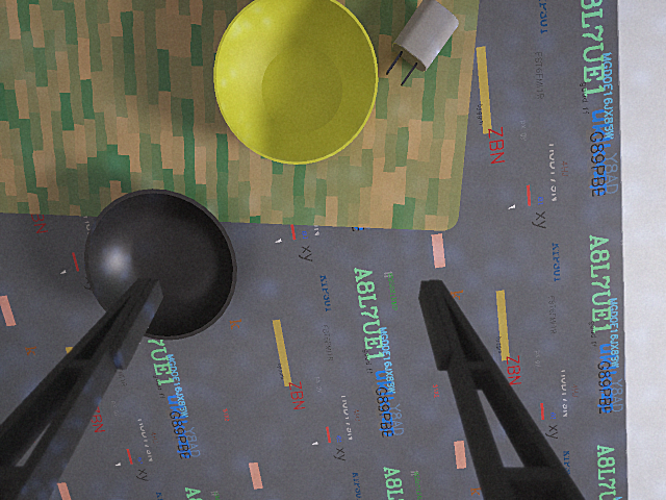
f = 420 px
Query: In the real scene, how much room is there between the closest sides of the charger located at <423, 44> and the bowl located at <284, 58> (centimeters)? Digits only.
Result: 1.5
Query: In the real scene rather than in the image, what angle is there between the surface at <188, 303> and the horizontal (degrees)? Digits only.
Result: 39
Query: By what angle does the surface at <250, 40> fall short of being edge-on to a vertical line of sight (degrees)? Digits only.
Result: 35
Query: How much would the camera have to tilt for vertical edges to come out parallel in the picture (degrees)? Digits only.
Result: 78
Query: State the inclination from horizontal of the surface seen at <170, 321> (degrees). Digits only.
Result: 56
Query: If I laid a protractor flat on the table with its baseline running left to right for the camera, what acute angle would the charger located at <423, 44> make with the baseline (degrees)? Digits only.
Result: 54
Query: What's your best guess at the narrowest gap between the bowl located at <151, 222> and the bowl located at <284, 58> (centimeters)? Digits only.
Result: 5.2
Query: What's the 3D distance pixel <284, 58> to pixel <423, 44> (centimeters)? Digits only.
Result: 9.5
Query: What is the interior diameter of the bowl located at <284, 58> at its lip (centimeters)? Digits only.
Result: 10.0
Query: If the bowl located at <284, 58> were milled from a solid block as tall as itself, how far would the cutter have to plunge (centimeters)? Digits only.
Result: 3.6
